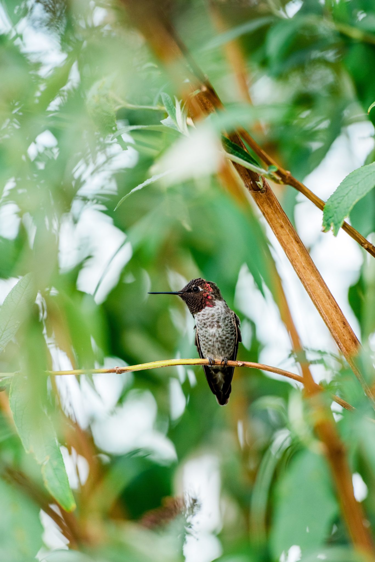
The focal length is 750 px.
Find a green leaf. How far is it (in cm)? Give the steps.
Position in the image: (40, 440)
Opposite edges: (13, 377), (70, 511)
Size in the image = √((70 - 13)² + (511 - 377)²) = 146 px
Actual size ≈ 8.0 cm
Depth = focal length × actual size / size in the image = 750 × 8.0 / 146 = 41.1 cm
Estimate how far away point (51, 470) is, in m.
0.415
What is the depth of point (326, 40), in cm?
61.2
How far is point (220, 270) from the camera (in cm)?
61.7
